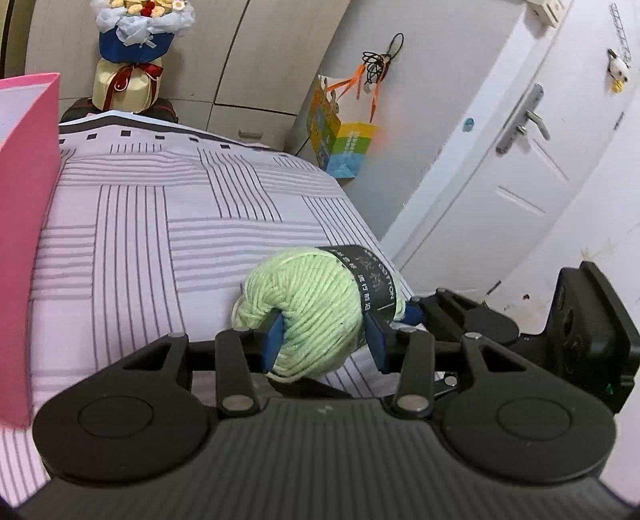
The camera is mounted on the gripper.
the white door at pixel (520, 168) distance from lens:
730 millimeters
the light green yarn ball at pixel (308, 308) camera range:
143 millimeters
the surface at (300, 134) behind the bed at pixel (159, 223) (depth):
860 millimeters
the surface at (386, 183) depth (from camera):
747 millimeters
